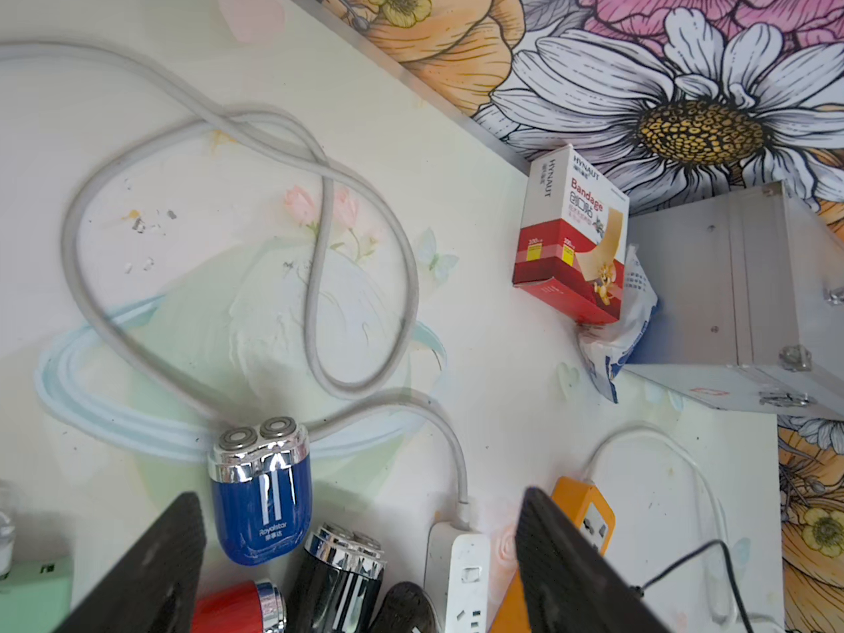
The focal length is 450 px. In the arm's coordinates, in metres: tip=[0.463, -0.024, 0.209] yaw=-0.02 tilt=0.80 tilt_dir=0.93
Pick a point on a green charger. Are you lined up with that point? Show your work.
Green charger: at (17, 606)
Going straight down, the gripper lands at: (195, 409)
Gap right in the picture ≈ -0.074 m
Gap up in the picture ≈ -0.070 m
Picture right, in the arm's axes = (cos(yaw), sin(yaw)) = (cos(-0.02), sin(-0.02)) = (1.000, -0.020)
Picture up, in the arm's axes = (-sin(yaw), cos(yaw)) = (0.020, 1.000)
Move = gap right × picture right + gap up × picture up = -0.074 × (1.000, -0.020) + (-0.070) × (0.020, 1.000) = (-0.075, -0.069) m
Goal = tip + move = (0.463, -0.024) + (-0.075, -0.069) = (0.388, -0.093) m
Distance to move = √((-0.075)² + (-0.069)²) = 0.102 m
Lined up (within 0.02 m)? 0.102 ≥ 0.02, so no
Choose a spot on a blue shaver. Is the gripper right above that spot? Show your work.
Blue shaver: at (261, 479)
Going straight down, the gripper lands at: (195, 409)
Gap right in the picture ≈ 0.031 m
Gap up in the picture ≈ -0.032 m
Picture right, in the arm's axes = (cos(yaw), sin(yaw)) = (cos(-0.02), sin(-0.02)) = (1.000, -0.020)
Picture up, in the arm's axes = (-sin(yaw), cos(yaw)) = (0.020, 1.000)
Move = gap right × picture right + gap up × picture up = 0.031 × (1.000, -0.020) + (-0.032) × (0.020, 1.000) = (0.030, -0.033) m
Goal = tip + move = (0.463, -0.024) + (0.030, -0.033) = (0.493, -0.057) m
Distance to move = √(0.030² + (-0.033)²) = 0.045 m
Lined up (within 0.02 m)? 0.045 ≥ 0.02, so no
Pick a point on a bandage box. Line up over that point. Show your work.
Bandage box: at (572, 243)
Going straight down, the gripper lands at: (195, 409)
Gap right in the picture ≈ 0.320 m
Gap up in the picture ≈ 0.118 m
Picture right, in the arm's axes = (cos(yaw), sin(yaw)) = (cos(-0.02), sin(-0.02)) = (1.000, -0.020)
Picture up, in the arm's axes = (-sin(yaw), cos(yaw)) = (0.020, 1.000)
Move = gap right × picture right + gap up × picture up = 0.320 × (1.000, -0.020) + 0.118 × (0.020, 1.000) = (0.322, 0.112) m
Goal = tip + move = (0.463, -0.024) + (0.322, 0.112) = (0.785, 0.088) m
Distance to move = √(0.322² + 0.112²) = 0.341 m
Lined up before moving (within 0.02 m)? 0.341 ≥ 0.02, so no
